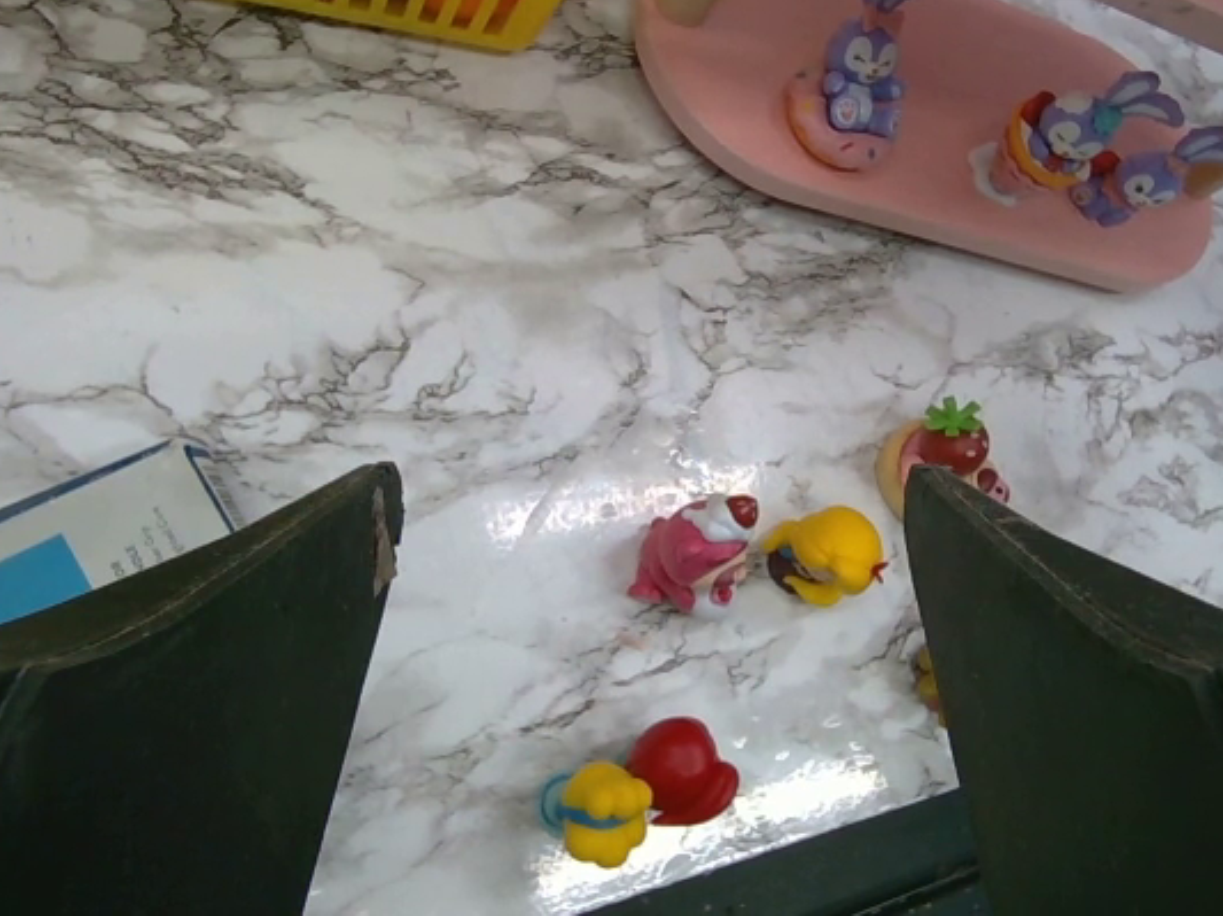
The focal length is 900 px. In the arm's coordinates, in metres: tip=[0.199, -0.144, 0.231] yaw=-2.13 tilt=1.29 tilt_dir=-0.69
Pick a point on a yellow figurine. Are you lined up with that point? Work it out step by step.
Yellow figurine: at (827, 554)
Where the gripper would land if it went straight down: (439, 629)
Gap right in the image ~ 0.141 m
Gap up in the image ~ 0.029 m
Image right, in the arm's axes = (cos(yaw), sin(yaw)) = (cos(-2.13), sin(-2.13)) = (-0.531, -0.848)
Image up, in the arm's axes = (-sin(yaw), cos(yaw)) = (0.848, -0.531)
Move = gap right * image right + gap up * image up = 0.141 * (-0.531, -0.848) + 0.029 * (0.848, -0.531) = (-0.050, -0.135) m
Target = tip + move = (0.199, -0.144) + (-0.050, -0.135) = (0.149, -0.279) m
Length of the move = sqrt((-0.050)**2 + (-0.135)**2) = 0.144 m
Lined up (within 0.02 m)? 0.144 >= 0.02, so no
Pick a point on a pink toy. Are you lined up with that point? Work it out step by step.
Pink toy: at (694, 549)
Where the gripper would land if it went straight down: (439, 629)
Gap right in the image ~ 0.081 m
Gap up in the image ~ 0.026 m
Image right, in the arm's axes = (cos(yaw), sin(yaw)) = (cos(-2.13), sin(-2.13)) = (-0.531, -0.848)
Image up, in the arm's axes = (-sin(yaw), cos(yaw)) = (0.848, -0.531)
Move = gap right * image right + gap up * image up = 0.081 * (-0.531, -0.848) + 0.026 * (0.848, -0.531) = (-0.021, -0.082) m
Target = tip + move = (0.199, -0.144) + (-0.021, -0.082) = (0.178, -0.226) m
Length of the move = sqrt((-0.021)**2 + (-0.082)**2) = 0.085 m
Lined up (within 0.02 m)? 0.085 >= 0.02, so no
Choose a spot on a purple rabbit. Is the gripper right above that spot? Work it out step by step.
Purple rabbit: at (861, 88)
Where the gripper would land if it went straight down: (439, 629)
Gap right in the image ~ 0.166 m
Gap up in the image ~ 0.255 m
Image right, in the arm's axes = (cos(yaw), sin(yaw)) = (cos(-2.13), sin(-2.13)) = (-0.531, -0.848)
Image up, in the arm's axes = (-sin(yaw), cos(yaw)) = (0.848, -0.531)
Move = gap right * image right + gap up * image up = 0.166 * (-0.531, -0.848) + 0.255 * (0.848, -0.531) = (0.128, -0.276) m
Target = tip + move = (0.199, -0.144) + (0.128, -0.276) = (0.327, -0.420) m
Length of the move = sqrt(0.128**2 + (-0.276)**2) = 0.304 m
Lined up (within 0.02 m)? 0.304 >= 0.02, so no
